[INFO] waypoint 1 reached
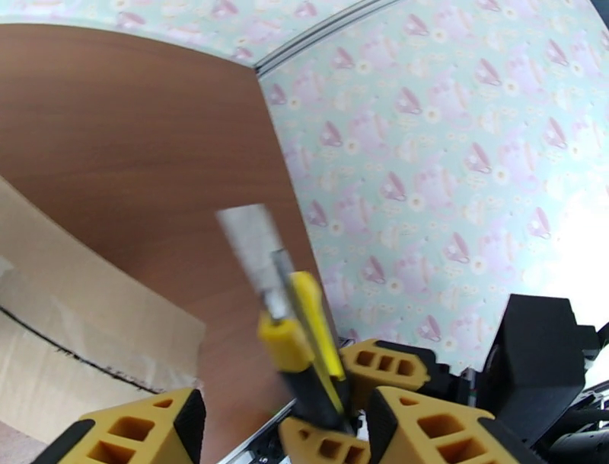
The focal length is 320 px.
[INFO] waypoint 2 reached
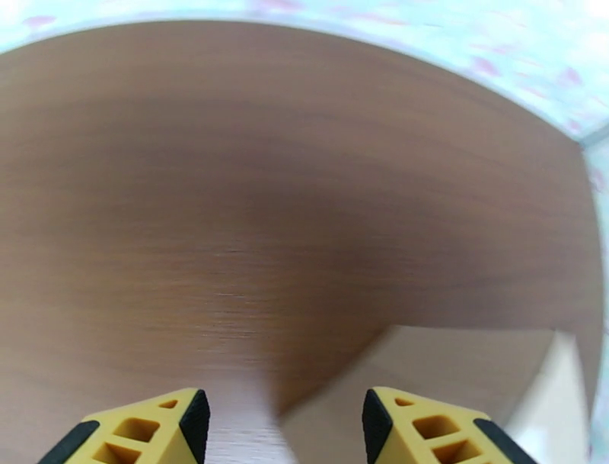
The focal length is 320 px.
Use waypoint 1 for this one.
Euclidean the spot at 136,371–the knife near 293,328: 5.3 inches
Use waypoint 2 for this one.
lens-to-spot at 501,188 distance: 12.3 inches
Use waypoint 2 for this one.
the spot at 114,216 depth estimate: 8.7 inches
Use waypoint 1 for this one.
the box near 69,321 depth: 6.0 inches
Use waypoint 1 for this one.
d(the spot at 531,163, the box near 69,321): 28.6 inches
